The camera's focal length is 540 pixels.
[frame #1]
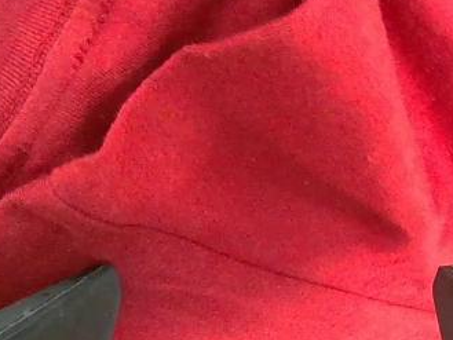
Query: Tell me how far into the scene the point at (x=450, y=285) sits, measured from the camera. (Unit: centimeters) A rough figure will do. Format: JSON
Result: {"result_cm": 13}
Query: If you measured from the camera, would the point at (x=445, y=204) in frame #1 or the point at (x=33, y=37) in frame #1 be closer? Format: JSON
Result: {"result": "point at (x=33, y=37) in frame #1"}
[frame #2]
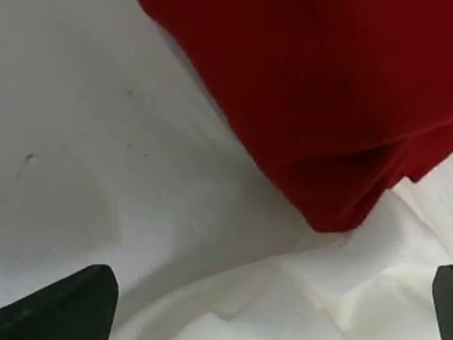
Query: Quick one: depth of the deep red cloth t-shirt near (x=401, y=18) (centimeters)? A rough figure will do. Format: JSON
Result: {"result_cm": 13}
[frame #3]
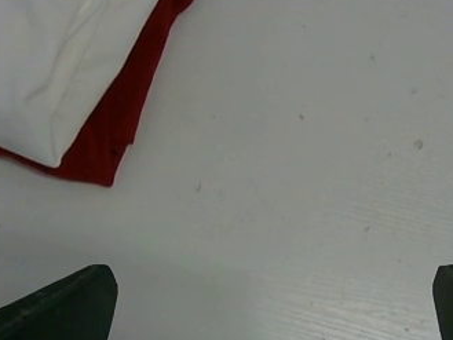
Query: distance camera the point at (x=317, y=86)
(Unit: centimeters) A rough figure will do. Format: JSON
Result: {"result_cm": 43}
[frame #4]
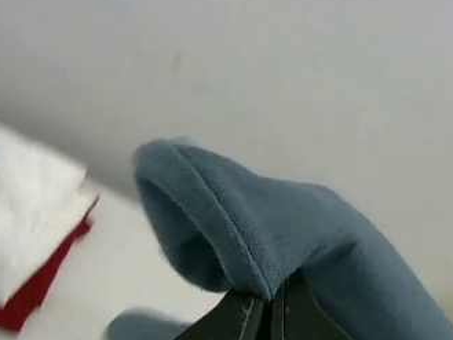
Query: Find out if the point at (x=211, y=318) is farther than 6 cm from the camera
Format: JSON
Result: {"result": true}
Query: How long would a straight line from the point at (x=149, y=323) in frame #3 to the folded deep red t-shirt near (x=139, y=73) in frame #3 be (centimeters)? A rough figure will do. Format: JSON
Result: {"result_cm": 18}
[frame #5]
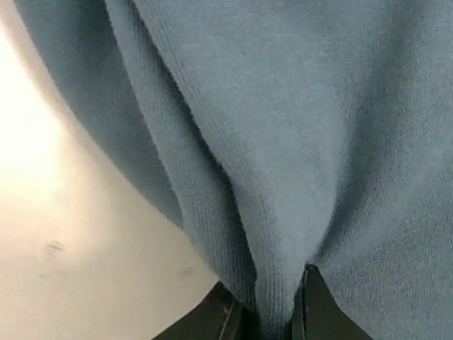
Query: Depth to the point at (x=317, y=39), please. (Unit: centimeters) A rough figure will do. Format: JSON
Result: {"result_cm": 13}
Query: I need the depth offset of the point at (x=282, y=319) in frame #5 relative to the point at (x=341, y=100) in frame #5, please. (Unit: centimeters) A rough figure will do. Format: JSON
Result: {"result_cm": -3}
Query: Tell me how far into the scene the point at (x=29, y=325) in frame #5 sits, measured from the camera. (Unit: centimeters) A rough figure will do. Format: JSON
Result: {"result_cm": 14}
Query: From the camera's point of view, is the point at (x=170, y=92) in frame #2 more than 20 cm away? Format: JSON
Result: {"result": false}
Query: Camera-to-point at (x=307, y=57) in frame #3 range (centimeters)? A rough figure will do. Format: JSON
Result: {"result_cm": 44}
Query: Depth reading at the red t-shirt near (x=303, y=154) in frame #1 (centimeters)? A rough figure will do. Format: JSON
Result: {"result_cm": 13}
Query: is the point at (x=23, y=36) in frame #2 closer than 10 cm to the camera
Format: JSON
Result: {"result": false}
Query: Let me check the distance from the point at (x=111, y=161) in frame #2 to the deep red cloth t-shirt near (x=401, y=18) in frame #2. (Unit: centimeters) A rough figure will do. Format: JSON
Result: {"result_cm": 9}
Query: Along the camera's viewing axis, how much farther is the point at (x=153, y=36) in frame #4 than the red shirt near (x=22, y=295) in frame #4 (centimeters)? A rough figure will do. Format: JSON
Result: {"result_cm": 12}
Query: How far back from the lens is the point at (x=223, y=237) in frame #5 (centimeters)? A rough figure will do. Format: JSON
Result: {"result_cm": 11}
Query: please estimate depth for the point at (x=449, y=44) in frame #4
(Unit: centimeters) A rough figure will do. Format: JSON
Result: {"result_cm": 65}
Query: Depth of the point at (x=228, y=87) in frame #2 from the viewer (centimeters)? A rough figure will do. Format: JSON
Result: {"result_cm": 15}
